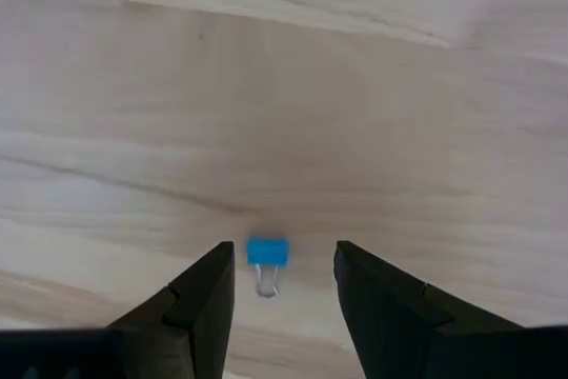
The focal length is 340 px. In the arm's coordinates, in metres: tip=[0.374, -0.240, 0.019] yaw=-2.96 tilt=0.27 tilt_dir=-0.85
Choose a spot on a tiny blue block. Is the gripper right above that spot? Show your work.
Tiny blue block: pixel (268, 253)
Spot straight below the gripper: (283, 240)
Gap right in the picture ≈ -0.005 m
Gap up in the picture ≈ -0.004 m
Picture right, in the arm's axes = (cos(yaw), sin(yaw)) = (cos(-2.96), sin(-2.96)) = (-0.984, -0.181)
Picture up, in the arm's axes = (-sin(yaw), cos(yaw)) = (0.181, -0.984)
Move = gap right · picture right + gap up · picture up = -0.005 · (-0.984, -0.181) + (-0.004) · (0.181, -0.984) = (0.004, 0.005) m
New position = tip + move = (0.374, -0.240) + (0.004, 0.005) = (0.378, -0.235) m
Length of the move = √(0.004² + 0.005²) = 0.006 m
Lined up (within 0.02 m)? 0.006 < 0.02, so yes
